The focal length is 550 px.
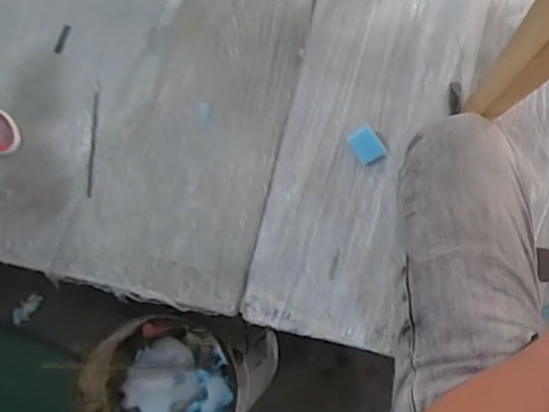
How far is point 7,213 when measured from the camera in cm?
87.1

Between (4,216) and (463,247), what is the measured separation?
2.131ft

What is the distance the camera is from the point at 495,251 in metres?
0.51

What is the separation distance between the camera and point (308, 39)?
0.78 m

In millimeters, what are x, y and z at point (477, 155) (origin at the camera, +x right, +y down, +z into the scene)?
(223, -55, 569)

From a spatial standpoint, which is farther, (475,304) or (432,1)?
(432,1)

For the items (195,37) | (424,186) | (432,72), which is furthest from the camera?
(195,37)

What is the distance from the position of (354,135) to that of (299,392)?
2.707 ft

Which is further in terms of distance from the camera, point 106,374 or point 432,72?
point 106,374

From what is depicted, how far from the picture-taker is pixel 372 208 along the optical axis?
2.419 ft

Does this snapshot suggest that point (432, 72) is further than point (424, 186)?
Yes

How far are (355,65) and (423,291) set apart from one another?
1.205ft

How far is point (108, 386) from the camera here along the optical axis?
3.920 ft

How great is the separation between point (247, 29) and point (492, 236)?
1.534 feet

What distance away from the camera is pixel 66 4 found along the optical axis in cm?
87.5

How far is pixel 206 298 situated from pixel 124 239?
0.455ft

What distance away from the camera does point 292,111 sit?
77.7 cm

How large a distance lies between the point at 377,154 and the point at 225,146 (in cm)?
21.4

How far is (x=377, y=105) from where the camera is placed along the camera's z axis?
739 millimetres

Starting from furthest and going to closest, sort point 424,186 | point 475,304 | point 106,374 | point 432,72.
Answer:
1. point 106,374
2. point 432,72
3. point 424,186
4. point 475,304

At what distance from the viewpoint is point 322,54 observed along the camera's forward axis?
2.528 ft

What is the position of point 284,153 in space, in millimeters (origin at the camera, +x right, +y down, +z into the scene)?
(19, -74, 778)

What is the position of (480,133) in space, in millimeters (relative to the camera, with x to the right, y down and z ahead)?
(237, -83, 592)
